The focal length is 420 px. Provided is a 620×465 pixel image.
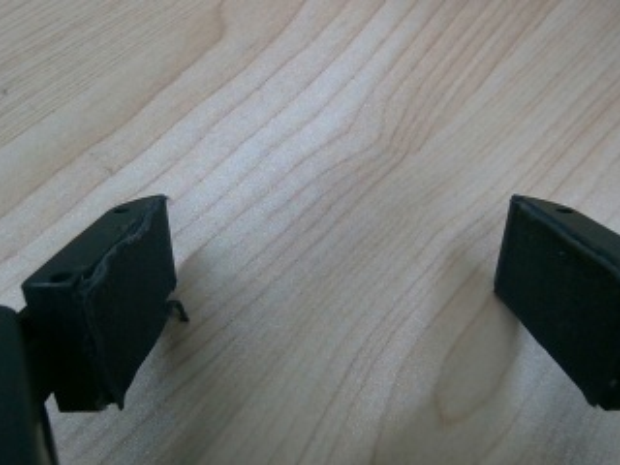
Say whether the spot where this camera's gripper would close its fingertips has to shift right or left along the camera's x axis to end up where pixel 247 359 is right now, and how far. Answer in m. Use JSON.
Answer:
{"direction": "left", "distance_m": 0.023}

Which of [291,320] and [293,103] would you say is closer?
[291,320]

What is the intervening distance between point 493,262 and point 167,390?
0.082m

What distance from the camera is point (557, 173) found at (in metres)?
0.115

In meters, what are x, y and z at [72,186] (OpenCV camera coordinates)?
(-0.063, -0.012, 0.111)

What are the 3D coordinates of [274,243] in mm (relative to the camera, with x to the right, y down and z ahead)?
(-9, 3, 105)

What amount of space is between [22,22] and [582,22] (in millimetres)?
186

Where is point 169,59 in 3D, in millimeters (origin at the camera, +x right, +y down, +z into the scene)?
(-44, -54, 131)

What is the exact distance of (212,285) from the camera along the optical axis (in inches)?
3.96

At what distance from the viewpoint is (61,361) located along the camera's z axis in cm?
6.3

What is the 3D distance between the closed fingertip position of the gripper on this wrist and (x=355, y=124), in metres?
0.035

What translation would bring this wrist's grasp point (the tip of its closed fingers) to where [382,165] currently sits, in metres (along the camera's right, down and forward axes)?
(0.011, -0.020, 0.004)

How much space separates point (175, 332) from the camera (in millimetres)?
96

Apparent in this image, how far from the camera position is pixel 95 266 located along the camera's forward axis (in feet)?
0.217

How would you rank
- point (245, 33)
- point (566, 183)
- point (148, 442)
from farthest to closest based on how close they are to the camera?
point (245, 33), point (566, 183), point (148, 442)

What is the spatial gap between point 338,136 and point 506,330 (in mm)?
66

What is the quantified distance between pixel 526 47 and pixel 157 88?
0.383 feet

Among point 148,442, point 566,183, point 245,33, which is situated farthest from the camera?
point 245,33

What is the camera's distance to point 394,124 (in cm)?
12.1

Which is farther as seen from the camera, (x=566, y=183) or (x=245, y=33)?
(x=245, y=33)

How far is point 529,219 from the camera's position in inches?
3.02

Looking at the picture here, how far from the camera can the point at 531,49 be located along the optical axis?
0.135 metres

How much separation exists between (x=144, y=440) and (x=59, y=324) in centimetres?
3.9

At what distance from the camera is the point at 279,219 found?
0.354 feet

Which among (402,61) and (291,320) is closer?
(291,320)

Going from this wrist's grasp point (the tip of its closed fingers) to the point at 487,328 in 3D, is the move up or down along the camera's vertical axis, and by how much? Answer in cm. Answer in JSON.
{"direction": "down", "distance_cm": 2.0}
